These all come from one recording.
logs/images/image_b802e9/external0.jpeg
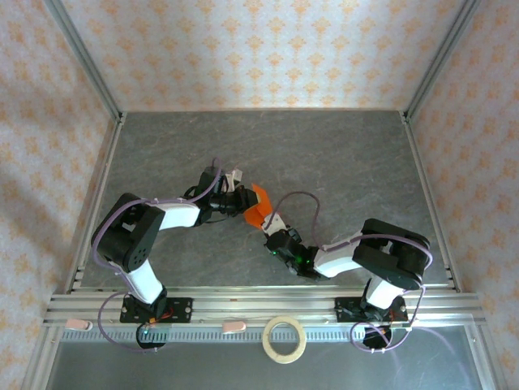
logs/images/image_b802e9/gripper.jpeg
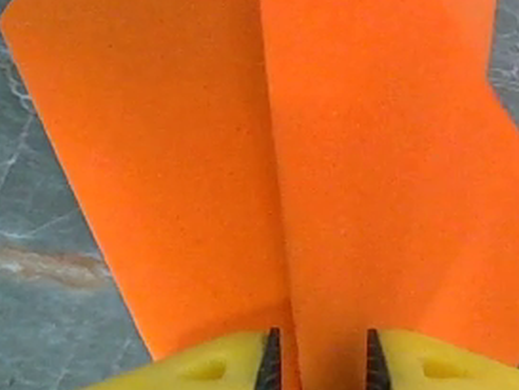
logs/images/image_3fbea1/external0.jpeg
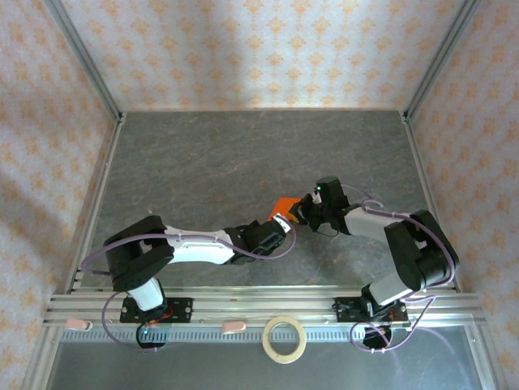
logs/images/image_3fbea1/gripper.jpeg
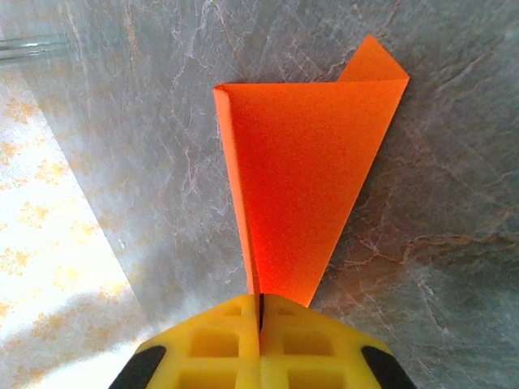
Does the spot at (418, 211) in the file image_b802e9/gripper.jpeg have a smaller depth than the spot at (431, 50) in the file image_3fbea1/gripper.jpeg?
No

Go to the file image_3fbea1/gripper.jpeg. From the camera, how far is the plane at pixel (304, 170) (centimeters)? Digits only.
9.8

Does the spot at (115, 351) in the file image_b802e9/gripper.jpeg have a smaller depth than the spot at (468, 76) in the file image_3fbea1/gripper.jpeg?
No

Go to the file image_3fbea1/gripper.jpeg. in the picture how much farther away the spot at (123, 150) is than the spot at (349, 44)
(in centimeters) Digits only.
19.8

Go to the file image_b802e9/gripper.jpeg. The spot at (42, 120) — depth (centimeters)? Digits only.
13.6

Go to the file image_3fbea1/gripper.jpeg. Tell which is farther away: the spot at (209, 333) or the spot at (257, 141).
spot at (257, 141)

